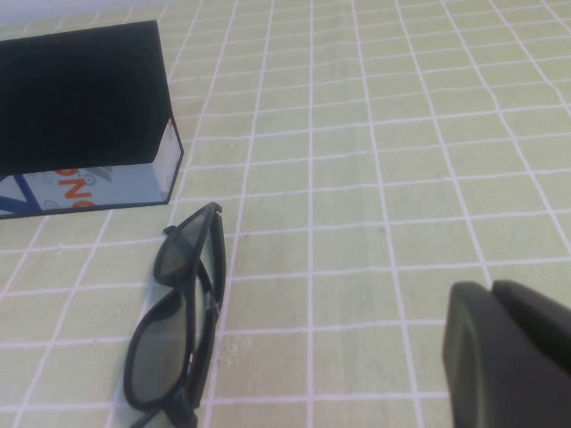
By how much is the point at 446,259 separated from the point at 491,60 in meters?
0.252

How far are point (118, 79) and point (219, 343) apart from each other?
222 mm

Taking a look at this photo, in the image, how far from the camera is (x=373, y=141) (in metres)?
0.404

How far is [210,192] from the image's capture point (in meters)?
0.385

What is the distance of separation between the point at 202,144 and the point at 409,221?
0.184m

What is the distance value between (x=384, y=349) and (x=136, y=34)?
0.924 ft

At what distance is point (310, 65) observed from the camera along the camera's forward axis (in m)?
0.516

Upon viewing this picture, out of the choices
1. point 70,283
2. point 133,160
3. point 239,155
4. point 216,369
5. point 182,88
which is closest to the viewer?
point 216,369

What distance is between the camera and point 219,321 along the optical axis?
293mm

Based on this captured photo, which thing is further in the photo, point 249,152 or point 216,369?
point 249,152

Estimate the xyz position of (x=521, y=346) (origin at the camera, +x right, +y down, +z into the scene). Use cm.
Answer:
(3.9, 2.0, 8.7)

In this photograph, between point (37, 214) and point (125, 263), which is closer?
point (125, 263)

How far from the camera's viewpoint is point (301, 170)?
388 millimetres

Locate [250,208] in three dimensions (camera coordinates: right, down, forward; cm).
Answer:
(-1.9, -0.8, 36.4)

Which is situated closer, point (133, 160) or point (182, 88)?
point (133, 160)

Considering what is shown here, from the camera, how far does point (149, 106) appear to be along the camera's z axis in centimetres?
39.8

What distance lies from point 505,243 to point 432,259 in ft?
0.142

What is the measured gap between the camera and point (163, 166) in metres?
0.381

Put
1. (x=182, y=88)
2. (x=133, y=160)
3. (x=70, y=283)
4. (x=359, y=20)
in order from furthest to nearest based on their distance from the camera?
(x=359, y=20), (x=182, y=88), (x=133, y=160), (x=70, y=283)

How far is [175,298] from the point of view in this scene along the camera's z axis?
0.925ft

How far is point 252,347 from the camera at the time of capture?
0.278 meters

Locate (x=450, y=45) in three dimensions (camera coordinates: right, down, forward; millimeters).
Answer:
(161, -164, 507)

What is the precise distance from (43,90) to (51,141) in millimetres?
38
